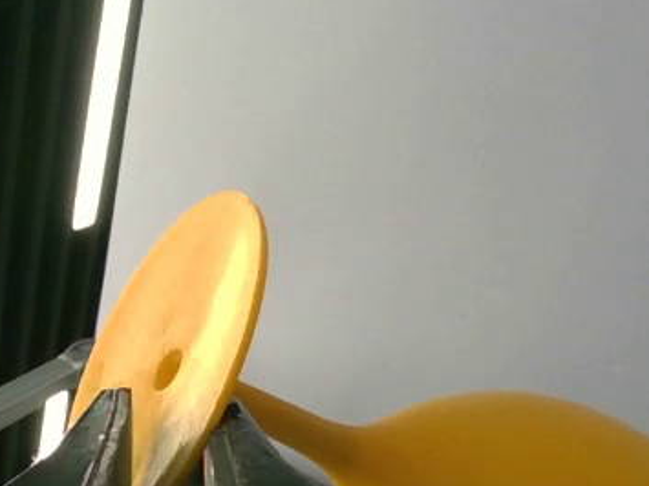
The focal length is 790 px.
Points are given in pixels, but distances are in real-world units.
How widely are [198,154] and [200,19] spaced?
0.421 feet

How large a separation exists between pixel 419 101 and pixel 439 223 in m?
0.104

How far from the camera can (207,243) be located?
0.151 m

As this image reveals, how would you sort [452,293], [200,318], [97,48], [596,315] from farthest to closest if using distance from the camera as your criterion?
[97,48], [452,293], [596,315], [200,318]

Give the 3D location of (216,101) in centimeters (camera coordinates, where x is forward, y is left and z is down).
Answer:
(76.5, 10.6, -13.5)

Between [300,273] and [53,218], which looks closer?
[300,273]

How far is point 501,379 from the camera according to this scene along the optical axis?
72.0cm

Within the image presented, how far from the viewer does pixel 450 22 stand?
0.659 m

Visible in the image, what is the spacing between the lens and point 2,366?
8.153 feet

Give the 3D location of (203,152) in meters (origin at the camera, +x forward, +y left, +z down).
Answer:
(0.788, 0.122, -0.090)

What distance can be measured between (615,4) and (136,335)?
53.9 centimetres

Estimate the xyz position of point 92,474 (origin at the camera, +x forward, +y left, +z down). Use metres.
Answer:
(0.093, 0.029, 0.029)

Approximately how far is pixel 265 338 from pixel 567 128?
0.349 m

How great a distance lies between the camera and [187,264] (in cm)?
15.6

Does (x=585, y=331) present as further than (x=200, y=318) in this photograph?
Yes

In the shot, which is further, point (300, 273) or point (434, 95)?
point (300, 273)

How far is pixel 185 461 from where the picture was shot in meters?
0.114

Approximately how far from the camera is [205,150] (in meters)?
0.786

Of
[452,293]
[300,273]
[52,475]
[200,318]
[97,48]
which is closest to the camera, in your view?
[52,475]

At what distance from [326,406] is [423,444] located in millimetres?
657

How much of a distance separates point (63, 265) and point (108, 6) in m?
0.850

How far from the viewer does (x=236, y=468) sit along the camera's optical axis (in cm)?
9.7

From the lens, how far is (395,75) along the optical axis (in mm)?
688
